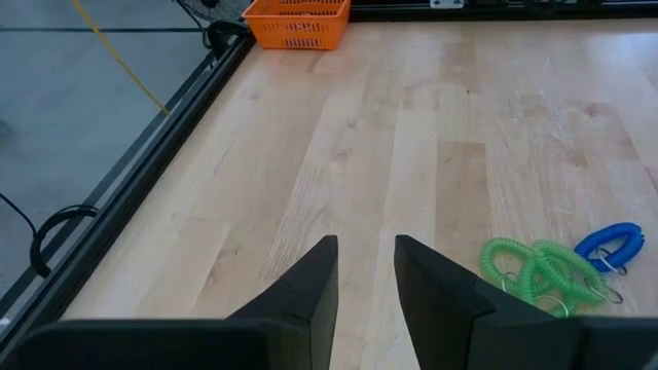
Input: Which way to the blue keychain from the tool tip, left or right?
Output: Right
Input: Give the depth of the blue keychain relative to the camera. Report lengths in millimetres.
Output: Around 252 millimeters
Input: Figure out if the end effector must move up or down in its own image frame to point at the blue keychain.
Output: Down
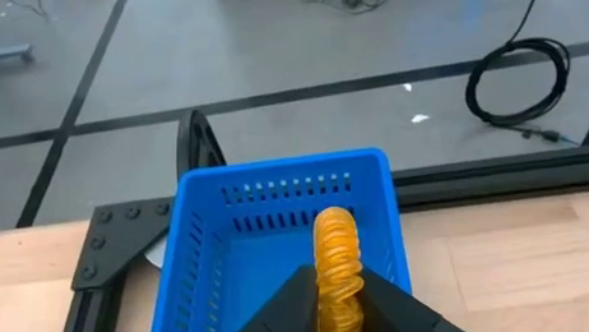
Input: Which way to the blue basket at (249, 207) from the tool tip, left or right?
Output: Left
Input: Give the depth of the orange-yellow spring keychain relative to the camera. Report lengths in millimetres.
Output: Around 98 millimeters
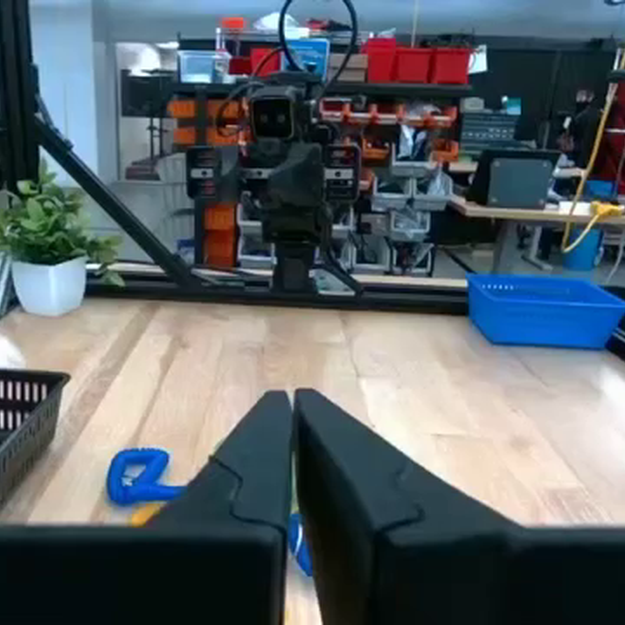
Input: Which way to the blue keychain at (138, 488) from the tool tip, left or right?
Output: Left
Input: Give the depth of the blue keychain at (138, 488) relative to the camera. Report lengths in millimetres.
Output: Around 366 millimeters
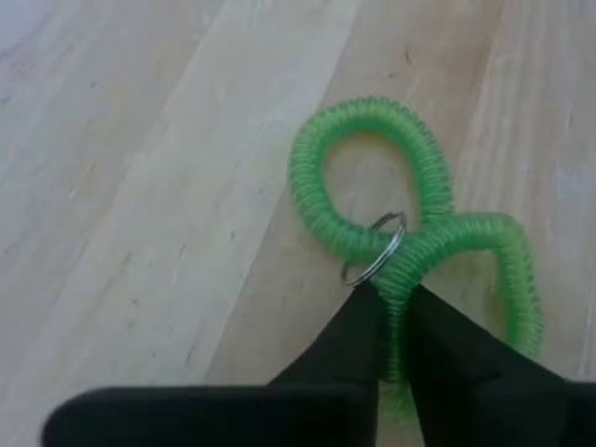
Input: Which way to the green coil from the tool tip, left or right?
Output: Right
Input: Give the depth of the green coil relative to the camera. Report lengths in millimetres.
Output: Around 94 millimeters
